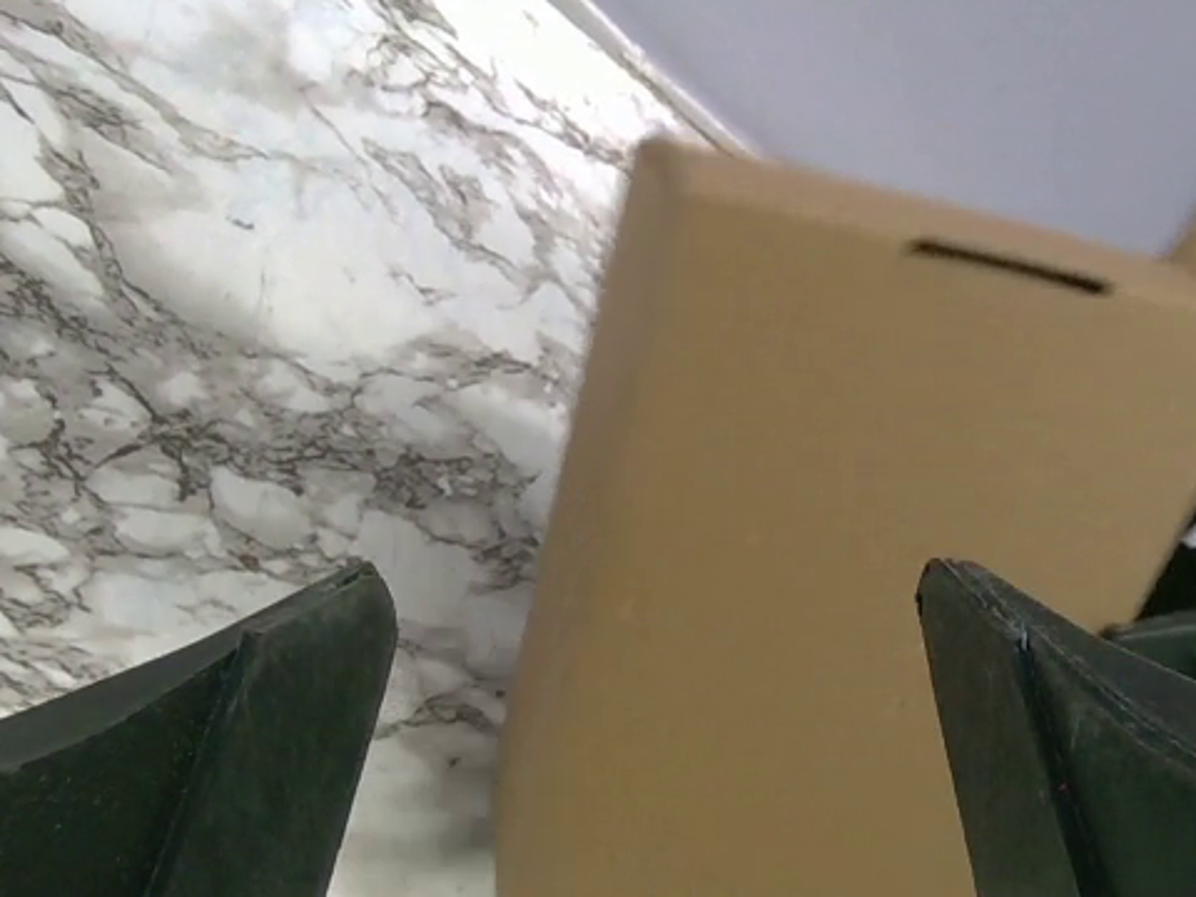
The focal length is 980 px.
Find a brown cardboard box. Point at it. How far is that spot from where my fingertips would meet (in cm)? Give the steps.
Where the fingertips would meet: pixel (656, 583), depth ≈ 14.9 cm
Brown cardboard box: pixel (853, 384), depth ≈ 26.2 cm
Ahead = object depth - fingertip depth = 26.2 - 14.9 = 11.3 cm
Right of the fingertips ≈ 4.7 cm
Down from the fingertips ≈ -3.9 cm
Straight-line distance = √(ahead² + right² + down²) = √(11.3² + 4.7² + (-3.9)²) = 12.8 cm
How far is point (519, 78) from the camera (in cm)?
51.6
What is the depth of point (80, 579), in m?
0.293
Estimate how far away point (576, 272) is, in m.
0.517
